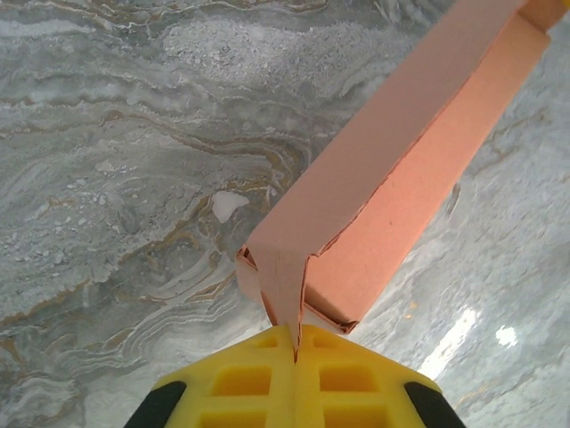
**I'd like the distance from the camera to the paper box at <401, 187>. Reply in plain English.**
The depth is 11.8 centimeters.

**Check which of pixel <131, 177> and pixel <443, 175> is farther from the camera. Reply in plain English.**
Pixel <131, 177>.

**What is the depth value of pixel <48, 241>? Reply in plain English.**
Approximately 19.3 centimeters.

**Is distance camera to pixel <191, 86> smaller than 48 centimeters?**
Yes

